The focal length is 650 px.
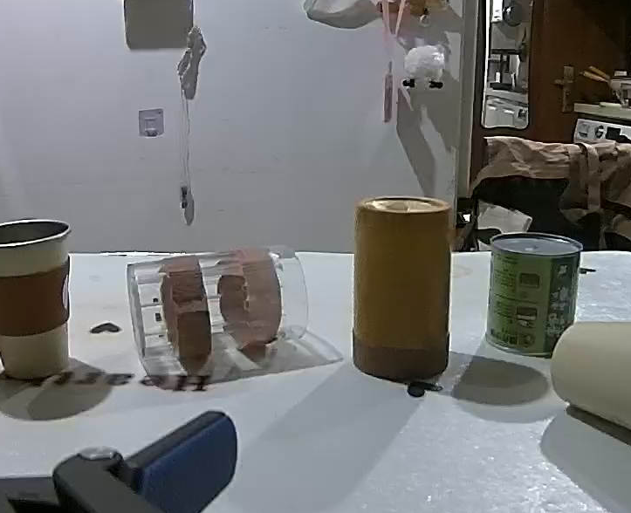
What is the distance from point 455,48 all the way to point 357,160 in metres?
0.303

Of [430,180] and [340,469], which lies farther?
[430,180]

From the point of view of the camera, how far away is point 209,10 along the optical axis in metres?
1.244

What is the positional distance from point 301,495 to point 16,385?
0.242 metres

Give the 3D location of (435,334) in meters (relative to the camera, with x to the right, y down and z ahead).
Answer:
(0.081, 0.053, 0.434)

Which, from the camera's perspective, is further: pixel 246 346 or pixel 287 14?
pixel 287 14

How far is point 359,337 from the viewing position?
451mm

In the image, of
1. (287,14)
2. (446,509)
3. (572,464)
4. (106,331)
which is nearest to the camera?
(446,509)

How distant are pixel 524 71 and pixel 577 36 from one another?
0.365 meters

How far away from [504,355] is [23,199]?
3.950ft

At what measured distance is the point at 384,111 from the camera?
128.5cm

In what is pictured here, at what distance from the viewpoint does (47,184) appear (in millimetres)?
1336

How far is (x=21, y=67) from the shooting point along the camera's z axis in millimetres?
1275

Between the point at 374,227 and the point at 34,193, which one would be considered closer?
the point at 374,227

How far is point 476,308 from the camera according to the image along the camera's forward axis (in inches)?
22.51

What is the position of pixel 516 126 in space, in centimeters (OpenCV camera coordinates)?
(105.7, -69.9, 329.9)

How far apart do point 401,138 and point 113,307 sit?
0.847 meters

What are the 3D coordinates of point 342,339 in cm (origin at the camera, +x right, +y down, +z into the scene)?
(2.1, 6.5, 51.0)

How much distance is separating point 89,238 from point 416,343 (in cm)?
109.3

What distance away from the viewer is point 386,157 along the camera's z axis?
4.292ft

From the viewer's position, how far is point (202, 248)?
135.9 cm

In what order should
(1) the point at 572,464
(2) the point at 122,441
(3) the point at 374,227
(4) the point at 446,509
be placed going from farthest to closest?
(3) the point at 374,227, (2) the point at 122,441, (1) the point at 572,464, (4) the point at 446,509

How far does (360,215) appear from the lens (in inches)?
16.91
